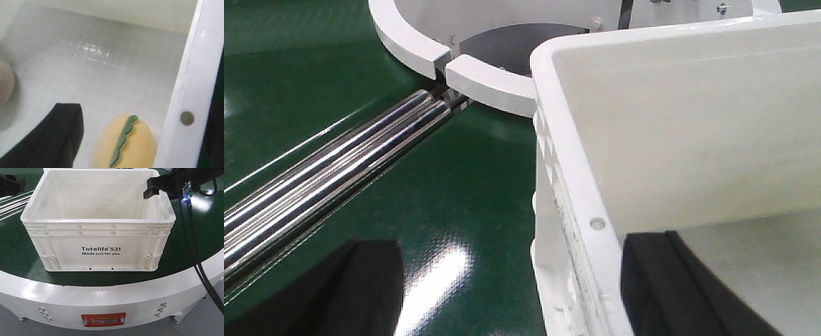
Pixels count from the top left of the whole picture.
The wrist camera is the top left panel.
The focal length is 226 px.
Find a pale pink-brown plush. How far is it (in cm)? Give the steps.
Location: (1, 81)
Opposite edges: (5, 60), (5, 103)
Size in pixels = 103 − 60 = 43 px
Real size ≈ 6.7 cm
Depth = focal length × real size / size in pixels = 226 × 6.7 / 43 = 35.2 cm
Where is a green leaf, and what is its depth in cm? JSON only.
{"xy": [116, 154], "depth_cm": 25.6}
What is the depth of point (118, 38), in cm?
35.8
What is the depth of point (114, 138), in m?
0.276
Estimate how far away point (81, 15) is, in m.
0.385
